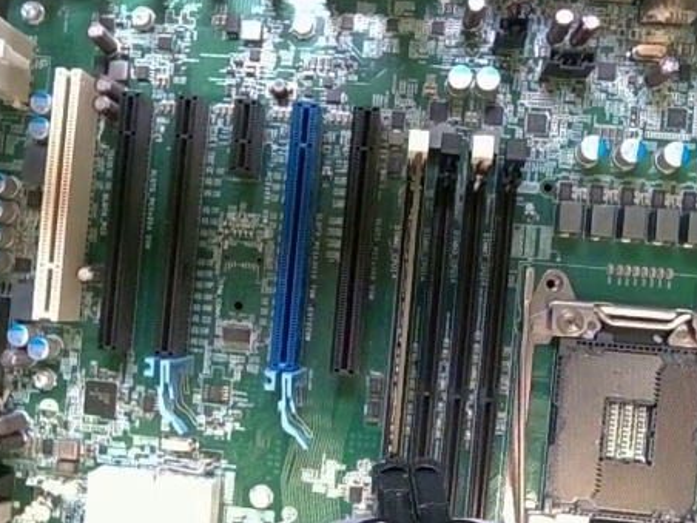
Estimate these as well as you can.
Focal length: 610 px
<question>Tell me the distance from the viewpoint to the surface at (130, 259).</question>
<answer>21.4 cm from the camera.</answer>
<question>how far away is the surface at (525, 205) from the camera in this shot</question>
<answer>Roughly 20.6 cm from the viewpoint.</answer>
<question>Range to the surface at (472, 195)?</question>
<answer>The camera is 20.4 cm from the surface at (472, 195).</answer>
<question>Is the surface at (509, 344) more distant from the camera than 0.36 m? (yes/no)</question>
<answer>no</answer>
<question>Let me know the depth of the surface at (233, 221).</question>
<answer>21.6 cm, roughly.</answer>
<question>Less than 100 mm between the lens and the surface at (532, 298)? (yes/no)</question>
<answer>no</answer>
